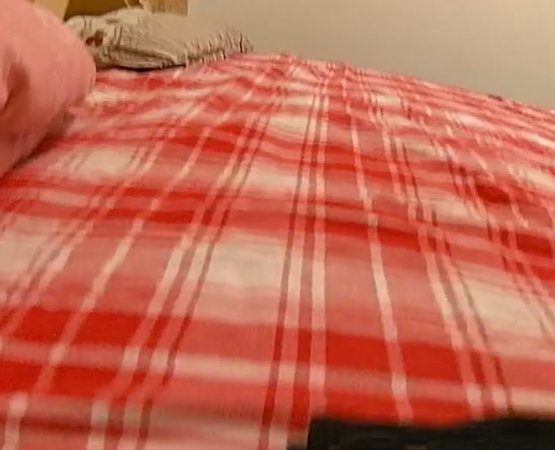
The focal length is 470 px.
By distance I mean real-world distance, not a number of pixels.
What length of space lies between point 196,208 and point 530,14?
224.8 centimetres

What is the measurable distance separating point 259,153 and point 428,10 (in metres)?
1.897

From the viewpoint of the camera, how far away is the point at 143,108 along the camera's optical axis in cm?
58.9

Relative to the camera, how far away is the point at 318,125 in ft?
1.857

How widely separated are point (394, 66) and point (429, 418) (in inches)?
83.40

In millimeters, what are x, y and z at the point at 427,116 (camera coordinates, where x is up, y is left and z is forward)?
(190, -241, 750)

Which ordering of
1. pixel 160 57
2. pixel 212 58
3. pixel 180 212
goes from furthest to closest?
1. pixel 212 58
2. pixel 160 57
3. pixel 180 212

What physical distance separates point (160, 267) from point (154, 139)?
0.800ft

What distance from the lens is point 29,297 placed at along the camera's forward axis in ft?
0.755

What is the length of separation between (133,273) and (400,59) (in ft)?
6.791

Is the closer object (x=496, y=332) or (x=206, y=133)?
(x=496, y=332)

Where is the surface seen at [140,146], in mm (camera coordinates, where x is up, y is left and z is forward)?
(81, 135, 449)

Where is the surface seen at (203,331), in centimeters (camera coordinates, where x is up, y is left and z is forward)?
(-4.9, 3.6, 21.7)

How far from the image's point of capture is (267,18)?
1928 millimetres

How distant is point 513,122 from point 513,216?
64.0 centimetres

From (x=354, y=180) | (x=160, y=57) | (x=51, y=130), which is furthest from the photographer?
(x=160, y=57)

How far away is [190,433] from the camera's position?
163 millimetres

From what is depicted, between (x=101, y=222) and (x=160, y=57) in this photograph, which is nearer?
(x=101, y=222)

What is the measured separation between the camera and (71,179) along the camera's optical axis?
14.68 inches

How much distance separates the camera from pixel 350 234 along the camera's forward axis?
321 mm

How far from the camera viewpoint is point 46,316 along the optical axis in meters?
0.218

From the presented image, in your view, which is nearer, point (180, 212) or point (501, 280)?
point (501, 280)

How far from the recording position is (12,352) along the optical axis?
0.194m
